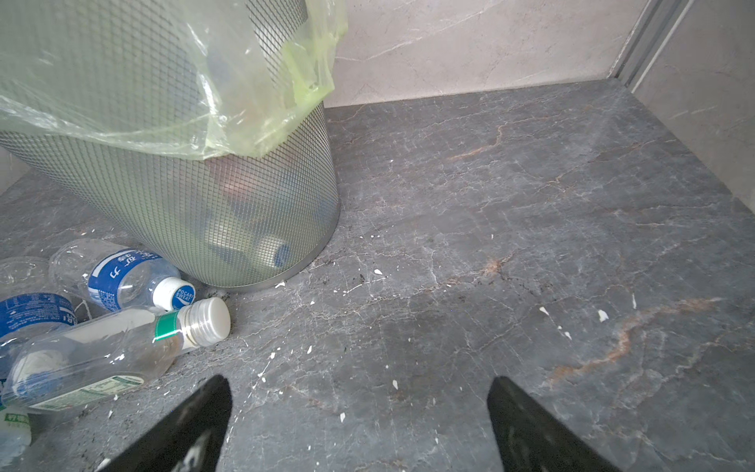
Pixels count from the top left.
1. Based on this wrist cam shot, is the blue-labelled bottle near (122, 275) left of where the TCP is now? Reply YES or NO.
YES
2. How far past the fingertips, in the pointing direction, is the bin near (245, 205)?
About 14.4 cm.
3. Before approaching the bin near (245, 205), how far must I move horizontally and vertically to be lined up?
9.2 cm to the left and 1.1 cm up should do it.
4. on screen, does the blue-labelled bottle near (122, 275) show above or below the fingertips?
In the frame, the blue-labelled bottle near (122, 275) is above the fingertips.
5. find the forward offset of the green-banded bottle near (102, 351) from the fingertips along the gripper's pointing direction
Roughly 9.9 cm ahead of the tips.
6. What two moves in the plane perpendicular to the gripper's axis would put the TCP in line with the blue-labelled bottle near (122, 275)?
The in-plane displacement from the gripper axis to the blue-labelled bottle near (122, 275) amounts to 22.9 cm to the left and 6.1 cm down.
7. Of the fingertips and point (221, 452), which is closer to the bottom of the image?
Point (221, 452) is nearer the bottom of the image than the fingertips.
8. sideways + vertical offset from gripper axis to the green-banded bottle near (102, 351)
To center the green-banded bottle near (102, 351) on the tool axis, the gripper moves 21.5 cm to the left and 9.5 cm down.
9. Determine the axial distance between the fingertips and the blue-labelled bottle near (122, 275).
15.4 cm from the fingertips.
